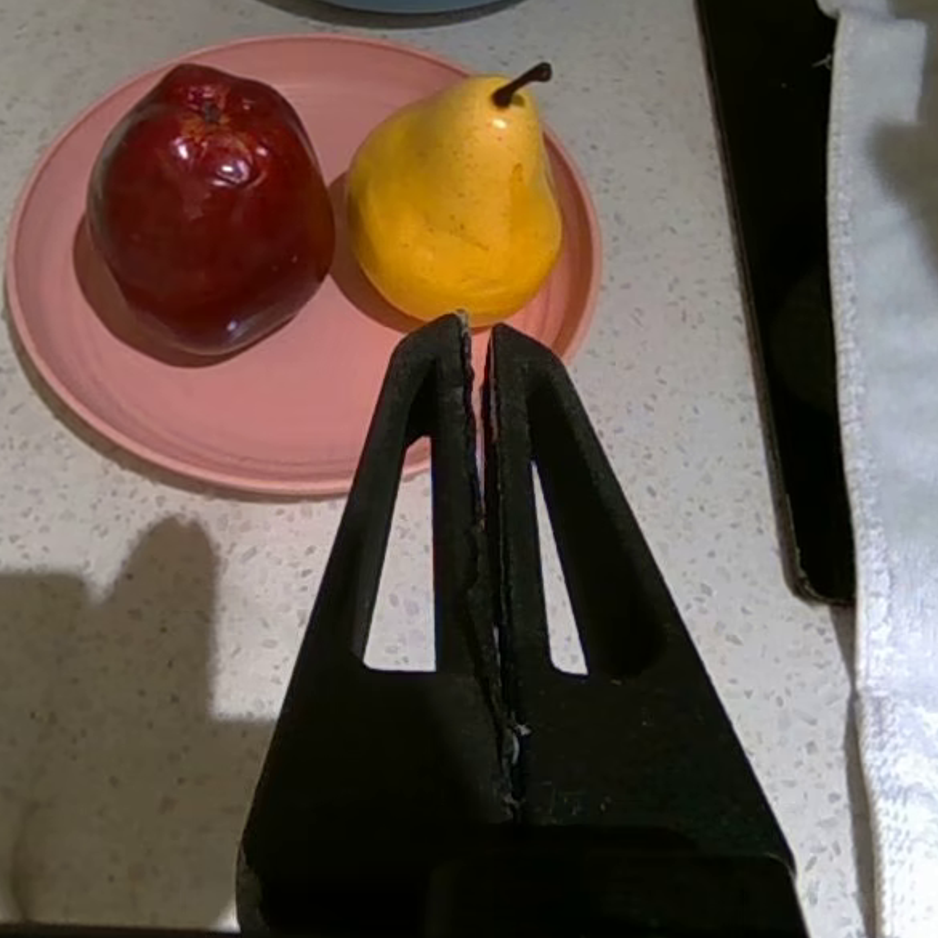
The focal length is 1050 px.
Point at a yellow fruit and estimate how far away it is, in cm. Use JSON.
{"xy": [448, 185], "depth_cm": 30.6}
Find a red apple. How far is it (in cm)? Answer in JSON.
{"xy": [212, 236], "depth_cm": 29.1}
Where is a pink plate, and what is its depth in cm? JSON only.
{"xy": [249, 420], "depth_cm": 33.5}
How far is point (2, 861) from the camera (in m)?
0.27
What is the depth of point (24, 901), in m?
0.26
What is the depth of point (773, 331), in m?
0.37
